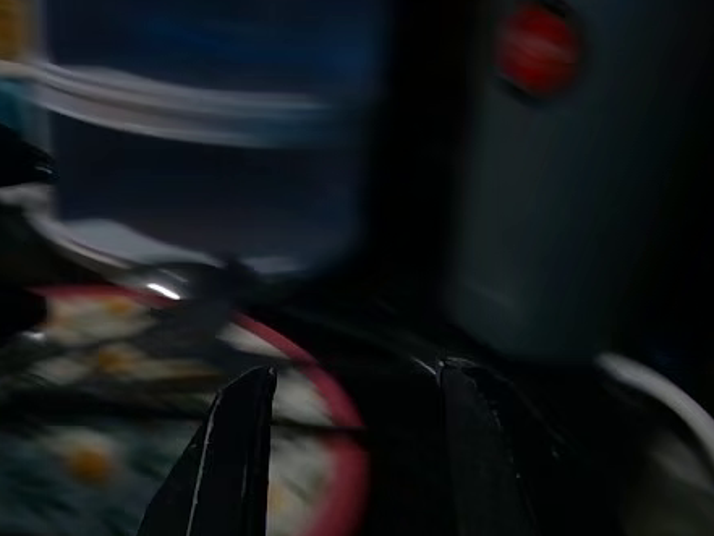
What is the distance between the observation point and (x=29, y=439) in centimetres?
22.3

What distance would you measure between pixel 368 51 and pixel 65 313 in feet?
0.871

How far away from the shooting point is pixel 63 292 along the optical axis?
1.009 ft

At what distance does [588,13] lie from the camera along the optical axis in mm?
287

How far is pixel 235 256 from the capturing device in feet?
1.269

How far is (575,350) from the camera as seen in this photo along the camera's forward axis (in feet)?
1.135

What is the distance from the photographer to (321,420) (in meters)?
0.252

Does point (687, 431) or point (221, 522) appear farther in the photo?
point (687, 431)

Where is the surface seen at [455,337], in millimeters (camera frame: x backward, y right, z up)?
(-369, 54, -39)

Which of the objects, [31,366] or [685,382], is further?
[685,382]

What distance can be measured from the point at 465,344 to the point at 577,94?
0.460ft

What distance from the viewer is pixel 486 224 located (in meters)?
0.350

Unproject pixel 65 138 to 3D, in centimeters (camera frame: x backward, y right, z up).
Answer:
(-37.7, -17.3, 7.7)

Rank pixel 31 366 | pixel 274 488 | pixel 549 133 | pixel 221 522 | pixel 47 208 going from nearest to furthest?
1. pixel 221 522
2. pixel 274 488
3. pixel 31 366
4. pixel 549 133
5. pixel 47 208

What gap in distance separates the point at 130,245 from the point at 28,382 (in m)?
0.159

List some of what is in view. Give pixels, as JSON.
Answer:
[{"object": "white-and-blue container", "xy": [195, 54]}]

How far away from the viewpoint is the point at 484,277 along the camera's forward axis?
1.175 ft

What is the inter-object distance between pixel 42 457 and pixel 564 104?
0.852ft
